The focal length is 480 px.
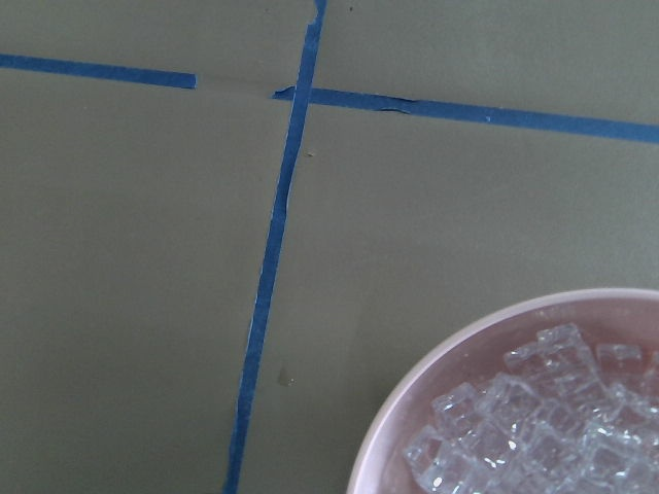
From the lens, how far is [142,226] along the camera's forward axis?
0.308m

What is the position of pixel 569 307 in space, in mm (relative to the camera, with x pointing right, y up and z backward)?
(95, -25, -189)

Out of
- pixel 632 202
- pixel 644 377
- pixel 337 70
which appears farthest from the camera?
pixel 337 70

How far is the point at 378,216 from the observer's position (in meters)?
0.286

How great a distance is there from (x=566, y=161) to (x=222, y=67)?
0.218m

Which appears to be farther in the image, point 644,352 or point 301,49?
point 301,49

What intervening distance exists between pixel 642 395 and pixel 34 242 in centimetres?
36.4

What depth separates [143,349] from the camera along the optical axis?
11.90 inches

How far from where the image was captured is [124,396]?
0.990ft

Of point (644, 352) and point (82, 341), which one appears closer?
point (644, 352)

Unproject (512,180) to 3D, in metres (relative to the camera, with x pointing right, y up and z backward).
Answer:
(0.105, 0.038, -0.276)

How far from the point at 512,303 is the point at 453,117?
0.114 m

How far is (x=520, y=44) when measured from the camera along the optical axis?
280 mm

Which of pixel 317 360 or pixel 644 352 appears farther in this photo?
pixel 317 360

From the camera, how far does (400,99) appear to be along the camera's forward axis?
0.947 ft

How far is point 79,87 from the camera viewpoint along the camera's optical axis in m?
0.322

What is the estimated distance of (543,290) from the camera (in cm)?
26.9

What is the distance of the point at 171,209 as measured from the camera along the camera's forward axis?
1.004 ft

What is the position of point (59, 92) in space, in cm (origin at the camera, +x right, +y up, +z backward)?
(-18.6, 10.5, -32.5)

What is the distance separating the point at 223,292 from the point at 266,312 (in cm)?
3.0

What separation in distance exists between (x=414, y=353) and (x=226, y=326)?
116 millimetres

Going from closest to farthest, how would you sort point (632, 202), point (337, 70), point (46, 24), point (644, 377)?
point (644, 377) → point (632, 202) → point (337, 70) → point (46, 24)

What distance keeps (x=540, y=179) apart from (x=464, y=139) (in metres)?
0.049
